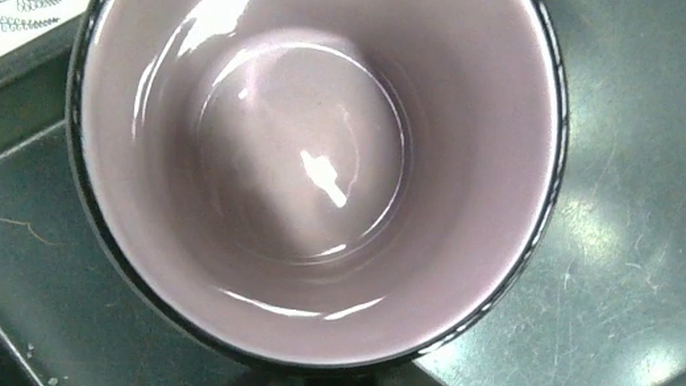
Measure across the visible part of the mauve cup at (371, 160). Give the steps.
True size ≈ 9.0 cm
Opposite edges: (73, 160), (562, 160)
Apparent size = 562 − 73 = 489 px
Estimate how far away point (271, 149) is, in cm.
13.3
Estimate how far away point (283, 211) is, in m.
0.14
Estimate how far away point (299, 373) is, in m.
0.10
